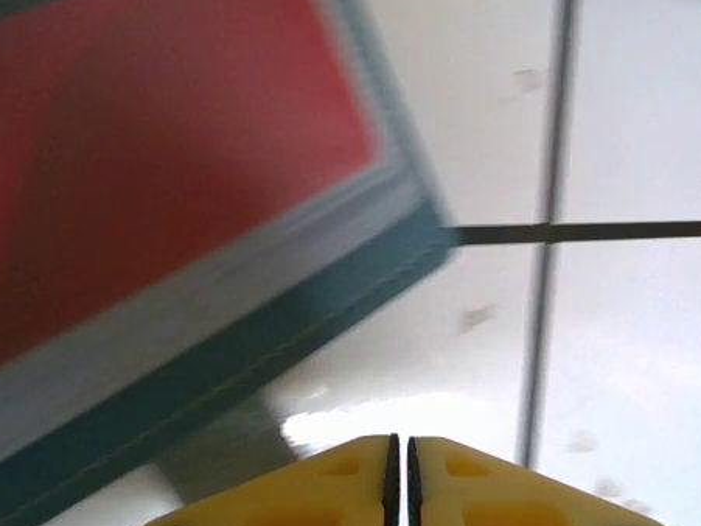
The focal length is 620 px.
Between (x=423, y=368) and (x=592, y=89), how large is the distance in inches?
2.63

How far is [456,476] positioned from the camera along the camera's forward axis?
7.6cm

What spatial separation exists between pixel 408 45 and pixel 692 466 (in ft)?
0.441

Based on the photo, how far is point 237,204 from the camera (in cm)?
9.7

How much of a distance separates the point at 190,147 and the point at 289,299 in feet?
0.097

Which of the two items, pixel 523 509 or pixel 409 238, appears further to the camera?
pixel 409 238

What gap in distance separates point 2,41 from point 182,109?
0.024 meters

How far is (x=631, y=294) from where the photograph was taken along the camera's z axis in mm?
138

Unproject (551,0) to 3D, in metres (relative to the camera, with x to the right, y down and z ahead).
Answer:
(0.039, -0.051, 0.114)

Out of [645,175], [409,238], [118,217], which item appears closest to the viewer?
[118,217]

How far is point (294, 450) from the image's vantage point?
0.113 m

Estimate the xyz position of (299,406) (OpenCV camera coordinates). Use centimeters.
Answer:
(-0.9, 2.6, 11.2)

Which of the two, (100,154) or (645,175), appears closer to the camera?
(100,154)

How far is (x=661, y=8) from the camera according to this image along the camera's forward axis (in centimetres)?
12.5

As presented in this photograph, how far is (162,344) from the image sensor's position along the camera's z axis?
98 millimetres

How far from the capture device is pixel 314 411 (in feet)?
0.371

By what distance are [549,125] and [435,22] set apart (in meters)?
0.032

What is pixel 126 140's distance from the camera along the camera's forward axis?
0.089 meters

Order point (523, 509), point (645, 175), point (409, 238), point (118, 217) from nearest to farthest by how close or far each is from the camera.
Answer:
1. point (523, 509)
2. point (118, 217)
3. point (409, 238)
4. point (645, 175)

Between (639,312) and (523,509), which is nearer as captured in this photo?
(523,509)

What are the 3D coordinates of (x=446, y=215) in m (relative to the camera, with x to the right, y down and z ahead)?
(0.018, -0.009, 0.115)

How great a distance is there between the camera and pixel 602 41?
12.1cm

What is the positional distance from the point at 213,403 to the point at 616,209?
3.63 inches
